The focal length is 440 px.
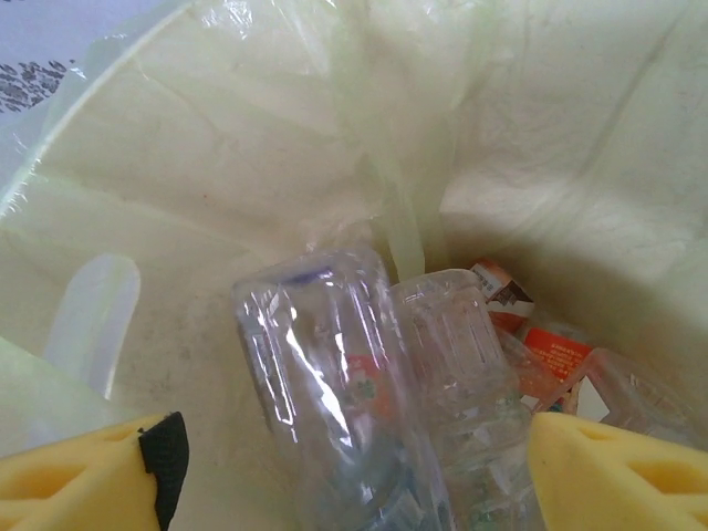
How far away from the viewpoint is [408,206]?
0.784 feet

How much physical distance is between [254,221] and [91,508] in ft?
0.461

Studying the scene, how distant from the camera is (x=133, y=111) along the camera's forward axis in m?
0.123

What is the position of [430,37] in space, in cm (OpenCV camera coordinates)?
(2.6, -7.8, 14.5)

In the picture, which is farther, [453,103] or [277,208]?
[277,208]

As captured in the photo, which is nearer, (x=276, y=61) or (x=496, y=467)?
(x=276, y=61)

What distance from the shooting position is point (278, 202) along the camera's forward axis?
0.636 ft

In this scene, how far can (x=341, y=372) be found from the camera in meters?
0.171

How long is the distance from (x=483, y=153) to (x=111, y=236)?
0.521ft

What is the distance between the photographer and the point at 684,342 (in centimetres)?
21.4

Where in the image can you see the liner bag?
(278, 133)

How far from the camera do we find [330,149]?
0.183 metres

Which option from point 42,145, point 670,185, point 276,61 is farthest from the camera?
point 670,185

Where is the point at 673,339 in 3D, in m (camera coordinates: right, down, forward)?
(0.164, 0.035, 0.221)

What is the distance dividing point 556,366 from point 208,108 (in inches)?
9.71

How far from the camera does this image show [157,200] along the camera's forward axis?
5.73 inches

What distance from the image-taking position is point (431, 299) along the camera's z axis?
216mm

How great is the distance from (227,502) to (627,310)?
23.4 cm
